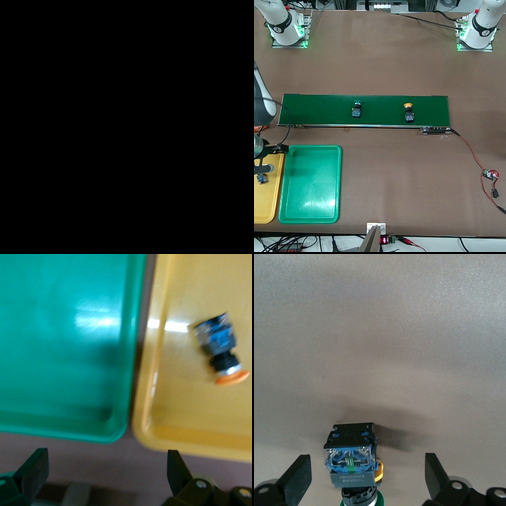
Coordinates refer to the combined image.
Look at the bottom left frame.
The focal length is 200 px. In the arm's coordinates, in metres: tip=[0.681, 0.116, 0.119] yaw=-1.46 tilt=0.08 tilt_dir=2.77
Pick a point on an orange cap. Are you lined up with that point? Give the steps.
Orange cap: pixel (232, 378)
Where the gripper would land: (116, 412)
Gap right in the picture ≈ 0.137 m
Gap up in the picture ≈ 0.046 m
Picture right, in the arm's axes = (cos(yaw), sin(yaw)) = (cos(-1.46), sin(-1.46)) = (0.111, -0.994)
Picture up, in the arm's axes = (-sin(yaw), cos(yaw)) = (0.994, 0.111)
Move = gap right × picture right + gap up × picture up = 0.137 × (0.111, -0.994) + 0.046 × (0.994, 0.111) = (0.061, -0.131) m
New position = tip + move = (0.681, 0.116) + (0.061, -0.131) = (0.742, -0.015) m
Length of the move = √(0.061² + (-0.131)²) = 0.145 m
Lined up (within 0.02 m)? 0.145 ≥ 0.02, so no
